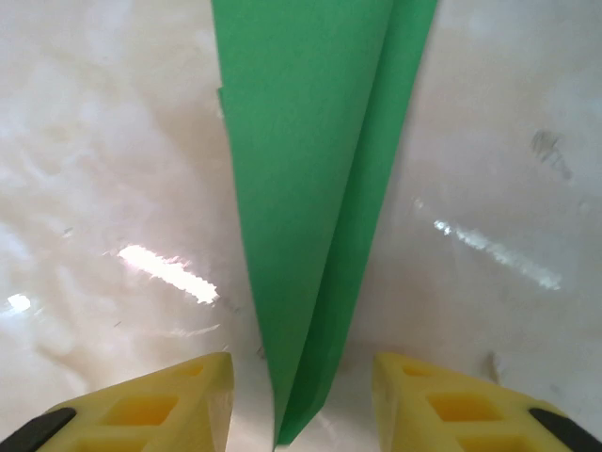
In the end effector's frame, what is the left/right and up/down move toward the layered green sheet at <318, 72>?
The gripper should go 0.3 cm to the right and 6.8 cm up.

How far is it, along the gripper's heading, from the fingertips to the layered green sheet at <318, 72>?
2.5 cm forward.

